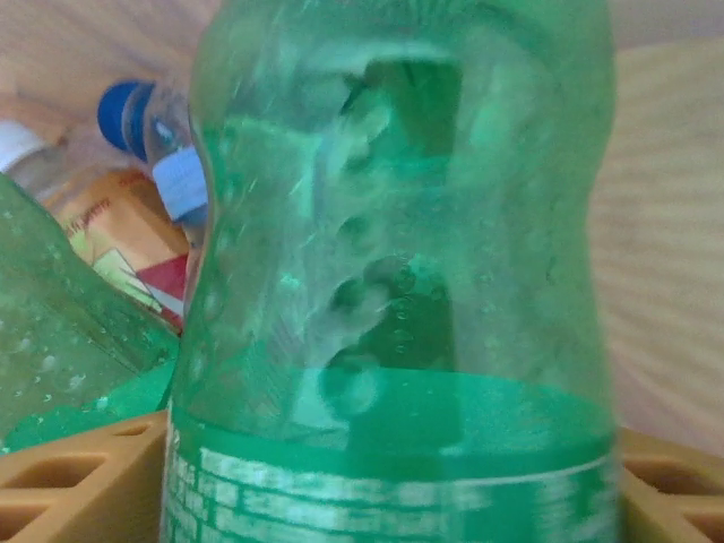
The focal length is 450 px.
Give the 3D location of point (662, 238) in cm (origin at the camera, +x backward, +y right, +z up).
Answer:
(-22.4, 15.4, 1.6)

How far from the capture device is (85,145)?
199 millimetres

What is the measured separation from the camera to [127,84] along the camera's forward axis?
0.175 m

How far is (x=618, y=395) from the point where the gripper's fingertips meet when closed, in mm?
200

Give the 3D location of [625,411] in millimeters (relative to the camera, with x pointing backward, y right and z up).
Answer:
(-237, 143, -77)

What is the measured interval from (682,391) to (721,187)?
0.107 m

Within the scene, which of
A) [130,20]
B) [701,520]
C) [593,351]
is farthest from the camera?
[593,351]

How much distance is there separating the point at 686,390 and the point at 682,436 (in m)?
0.026

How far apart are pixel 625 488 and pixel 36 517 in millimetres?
80

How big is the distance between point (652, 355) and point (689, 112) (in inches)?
4.86

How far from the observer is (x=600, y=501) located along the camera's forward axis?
0.062 m

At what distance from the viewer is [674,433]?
0.778 ft

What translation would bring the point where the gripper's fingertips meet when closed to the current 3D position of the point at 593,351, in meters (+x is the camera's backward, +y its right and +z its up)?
(-0.129, 0.117, -0.008)

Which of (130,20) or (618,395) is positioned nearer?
(130,20)

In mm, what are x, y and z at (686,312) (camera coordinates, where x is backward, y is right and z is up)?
(-227, 168, -23)

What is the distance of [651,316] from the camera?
0.229m

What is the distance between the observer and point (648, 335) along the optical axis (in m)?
0.231

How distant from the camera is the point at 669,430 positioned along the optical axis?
0.778 feet

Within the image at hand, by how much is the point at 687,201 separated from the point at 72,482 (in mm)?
267

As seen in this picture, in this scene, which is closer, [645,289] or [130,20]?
[130,20]

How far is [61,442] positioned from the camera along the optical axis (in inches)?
2.96

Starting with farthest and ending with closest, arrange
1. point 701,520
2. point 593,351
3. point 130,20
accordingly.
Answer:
point 593,351, point 130,20, point 701,520

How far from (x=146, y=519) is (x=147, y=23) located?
137mm

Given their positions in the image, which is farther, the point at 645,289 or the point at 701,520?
the point at 645,289

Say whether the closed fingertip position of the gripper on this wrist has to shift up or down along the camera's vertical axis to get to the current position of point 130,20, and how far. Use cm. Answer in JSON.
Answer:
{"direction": "up", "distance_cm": 11.0}

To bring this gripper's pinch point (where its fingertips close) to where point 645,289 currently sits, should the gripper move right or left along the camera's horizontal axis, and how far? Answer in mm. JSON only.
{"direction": "right", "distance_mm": 147}

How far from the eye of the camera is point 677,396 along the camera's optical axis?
0.235 m
